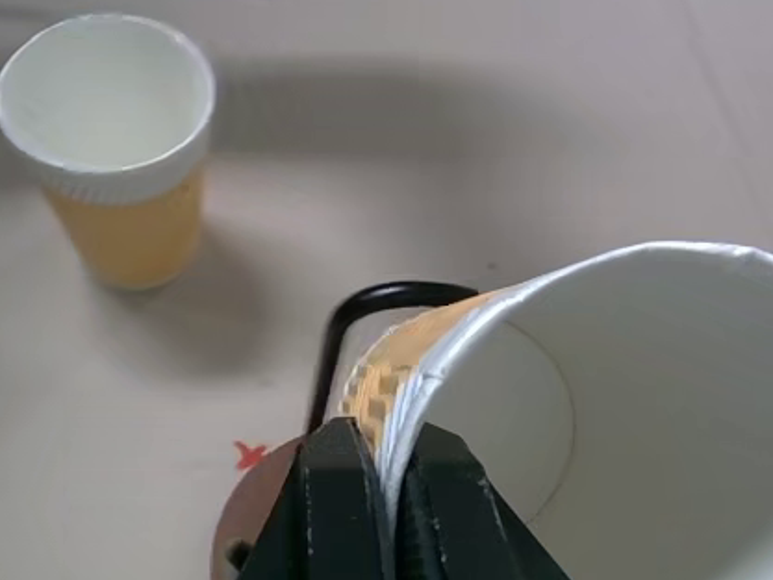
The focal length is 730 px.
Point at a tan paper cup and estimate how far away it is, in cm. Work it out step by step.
Location: (104, 100)
Edge pixels: (59, 23), (196, 243)
Apparent size = √((196 − 59)² + (243 − 23)²) = 259 px
Real size ≈ 9.3 cm
Distance = focal length × real size ÷ apparent size = 730 × 9.3 ÷ 259 = 26.2 cm
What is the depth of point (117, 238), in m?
0.268
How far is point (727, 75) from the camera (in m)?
0.397
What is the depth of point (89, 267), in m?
0.301
